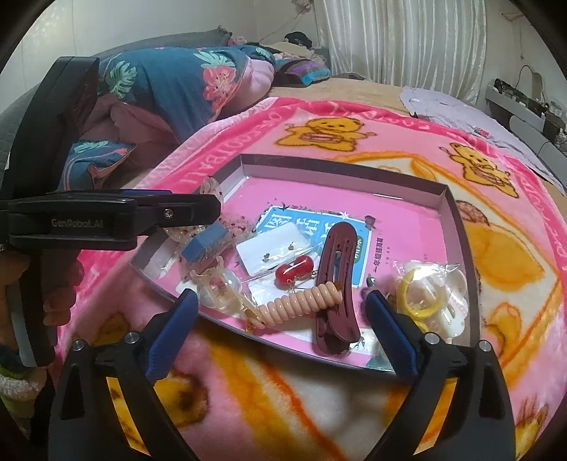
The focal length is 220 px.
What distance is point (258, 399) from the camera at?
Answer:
Close to 0.120 metres.
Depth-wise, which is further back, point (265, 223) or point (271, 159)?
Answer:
Point (271, 159), it's more distant.
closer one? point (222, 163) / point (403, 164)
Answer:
That would be point (403, 164).
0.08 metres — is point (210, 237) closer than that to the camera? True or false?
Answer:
false
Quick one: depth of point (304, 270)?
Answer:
It's about 0.176 metres away.
